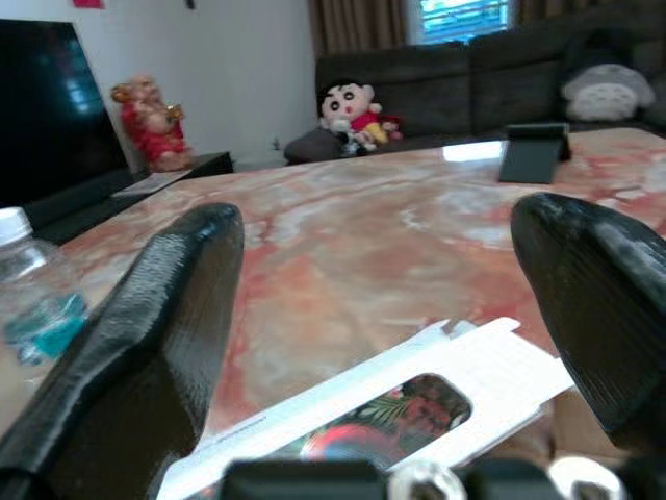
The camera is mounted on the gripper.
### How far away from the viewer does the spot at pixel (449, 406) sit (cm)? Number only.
19.7

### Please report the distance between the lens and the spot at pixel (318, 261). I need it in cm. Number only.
43.4

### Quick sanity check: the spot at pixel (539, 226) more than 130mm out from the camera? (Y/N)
N

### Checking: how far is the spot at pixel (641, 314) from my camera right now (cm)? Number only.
6.0

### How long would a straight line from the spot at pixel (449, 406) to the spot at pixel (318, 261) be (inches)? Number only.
10.0

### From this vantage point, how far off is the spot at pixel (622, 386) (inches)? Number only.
2.6

